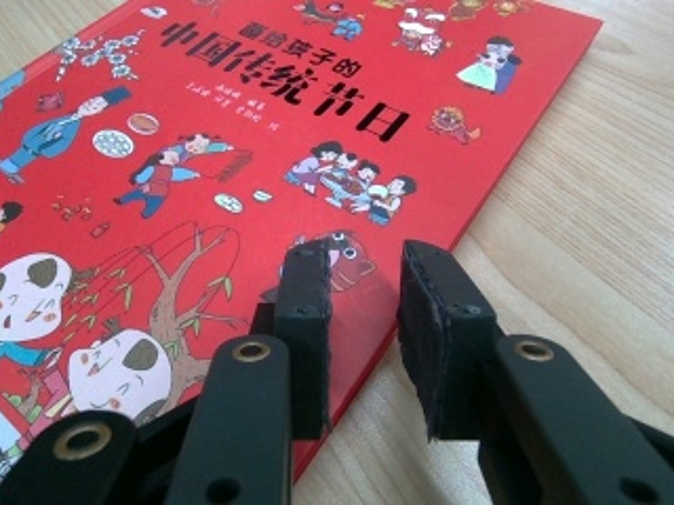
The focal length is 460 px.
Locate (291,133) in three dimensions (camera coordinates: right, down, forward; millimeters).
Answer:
(-15, -38, 147)

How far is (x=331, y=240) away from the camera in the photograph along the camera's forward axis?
0.110 metres

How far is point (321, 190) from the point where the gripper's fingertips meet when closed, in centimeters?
3.5

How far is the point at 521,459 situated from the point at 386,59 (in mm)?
142

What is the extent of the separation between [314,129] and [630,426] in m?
0.119

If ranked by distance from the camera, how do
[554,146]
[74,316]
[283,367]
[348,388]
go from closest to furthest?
1. [283,367]
2. [348,388]
3. [74,316]
4. [554,146]

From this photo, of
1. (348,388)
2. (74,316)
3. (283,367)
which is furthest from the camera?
(74,316)

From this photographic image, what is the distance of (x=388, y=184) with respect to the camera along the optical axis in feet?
0.444

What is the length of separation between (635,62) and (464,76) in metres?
0.072

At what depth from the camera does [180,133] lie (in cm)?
15.0

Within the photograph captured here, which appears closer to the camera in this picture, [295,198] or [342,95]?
[295,198]

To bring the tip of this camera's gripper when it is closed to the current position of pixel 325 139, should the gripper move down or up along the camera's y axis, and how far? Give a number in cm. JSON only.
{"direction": "up", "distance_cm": 4.2}

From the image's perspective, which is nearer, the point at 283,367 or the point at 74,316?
the point at 283,367

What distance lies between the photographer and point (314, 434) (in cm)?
7.6

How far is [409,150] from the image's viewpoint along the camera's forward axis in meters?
0.142

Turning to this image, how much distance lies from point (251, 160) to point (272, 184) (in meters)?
0.012

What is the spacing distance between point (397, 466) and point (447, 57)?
13.5 centimetres

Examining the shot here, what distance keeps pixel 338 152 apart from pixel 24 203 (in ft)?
0.320

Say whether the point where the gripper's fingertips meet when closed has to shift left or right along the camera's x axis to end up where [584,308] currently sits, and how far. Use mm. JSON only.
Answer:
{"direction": "right", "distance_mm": 59}

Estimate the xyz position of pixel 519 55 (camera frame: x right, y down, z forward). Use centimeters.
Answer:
(6.5, -7.0, 16.4)

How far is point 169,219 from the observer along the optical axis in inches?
5.17

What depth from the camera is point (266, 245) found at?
0.411 ft

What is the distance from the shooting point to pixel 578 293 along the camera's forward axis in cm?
12.5

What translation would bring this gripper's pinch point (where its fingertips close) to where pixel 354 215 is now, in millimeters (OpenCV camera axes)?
(-2, -16, 10)

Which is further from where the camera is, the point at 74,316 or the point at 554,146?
the point at 554,146

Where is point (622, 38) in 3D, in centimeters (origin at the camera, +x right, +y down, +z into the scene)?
(11.3, -8.5, 18.3)

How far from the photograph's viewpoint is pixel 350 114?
5.94 inches
